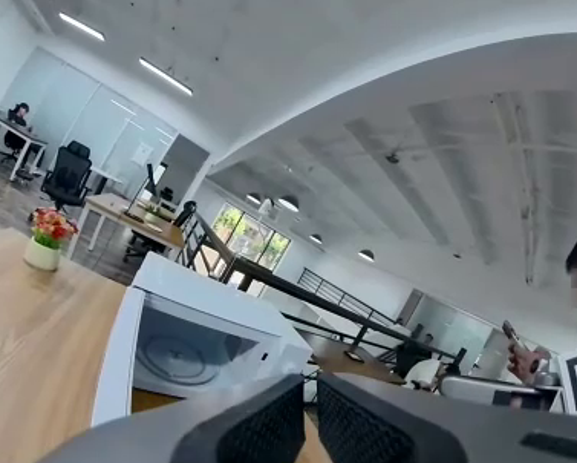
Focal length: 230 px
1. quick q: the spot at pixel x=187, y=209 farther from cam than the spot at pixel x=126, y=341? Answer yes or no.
Yes
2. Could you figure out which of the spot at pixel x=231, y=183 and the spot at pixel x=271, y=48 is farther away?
The spot at pixel x=231, y=183
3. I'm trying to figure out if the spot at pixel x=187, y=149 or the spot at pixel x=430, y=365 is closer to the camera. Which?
The spot at pixel x=430, y=365
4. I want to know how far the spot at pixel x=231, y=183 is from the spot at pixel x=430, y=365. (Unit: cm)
593 centimeters
